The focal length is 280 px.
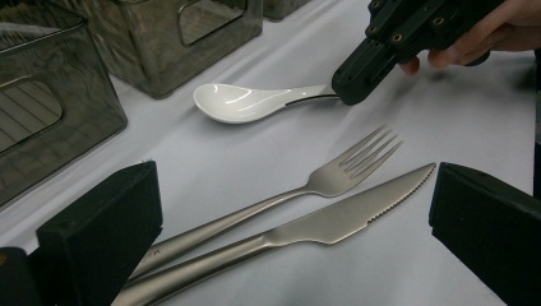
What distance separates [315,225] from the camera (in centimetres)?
16.1

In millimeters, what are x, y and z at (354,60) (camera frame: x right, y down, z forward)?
(56, -63, 186)

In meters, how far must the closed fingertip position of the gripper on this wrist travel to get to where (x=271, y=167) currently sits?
0.08

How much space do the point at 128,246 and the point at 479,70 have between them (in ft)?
1.10

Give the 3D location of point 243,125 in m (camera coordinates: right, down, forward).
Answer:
(-0.021, -0.021, 0.213)

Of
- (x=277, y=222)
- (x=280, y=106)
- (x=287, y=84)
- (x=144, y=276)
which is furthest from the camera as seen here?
(x=287, y=84)

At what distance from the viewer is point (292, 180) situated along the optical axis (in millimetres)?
183

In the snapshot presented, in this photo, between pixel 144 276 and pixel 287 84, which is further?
pixel 287 84

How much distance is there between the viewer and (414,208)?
0.17m

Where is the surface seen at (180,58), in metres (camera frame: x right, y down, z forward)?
(-0.072, -0.077, 0.222)

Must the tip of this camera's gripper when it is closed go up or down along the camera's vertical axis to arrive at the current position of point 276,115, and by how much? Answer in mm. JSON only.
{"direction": "up", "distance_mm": 38}

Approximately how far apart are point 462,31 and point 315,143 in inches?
4.45

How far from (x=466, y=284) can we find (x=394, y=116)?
12.9 cm

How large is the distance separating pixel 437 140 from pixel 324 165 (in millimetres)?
94

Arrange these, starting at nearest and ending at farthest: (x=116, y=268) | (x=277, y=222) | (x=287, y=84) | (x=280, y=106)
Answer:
(x=116, y=268), (x=277, y=222), (x=280, y=106), (x=287, y=84)

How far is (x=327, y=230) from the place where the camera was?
15.9cm

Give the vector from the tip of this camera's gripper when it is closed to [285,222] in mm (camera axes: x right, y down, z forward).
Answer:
(-1, 33, 49)

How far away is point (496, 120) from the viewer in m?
0.23

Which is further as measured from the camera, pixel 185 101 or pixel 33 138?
pixel 185 101

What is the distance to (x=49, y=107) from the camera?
212 mm

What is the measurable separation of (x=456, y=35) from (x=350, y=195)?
11.7cm

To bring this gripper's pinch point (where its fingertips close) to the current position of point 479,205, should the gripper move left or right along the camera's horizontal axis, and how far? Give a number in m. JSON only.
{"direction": "right", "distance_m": 0.040}

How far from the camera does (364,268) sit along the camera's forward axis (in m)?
0.15

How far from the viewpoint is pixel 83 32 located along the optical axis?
15.3 cm

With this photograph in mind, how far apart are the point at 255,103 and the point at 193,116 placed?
50 mm

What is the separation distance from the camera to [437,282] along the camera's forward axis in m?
0.14

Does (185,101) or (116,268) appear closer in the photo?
(116,268)
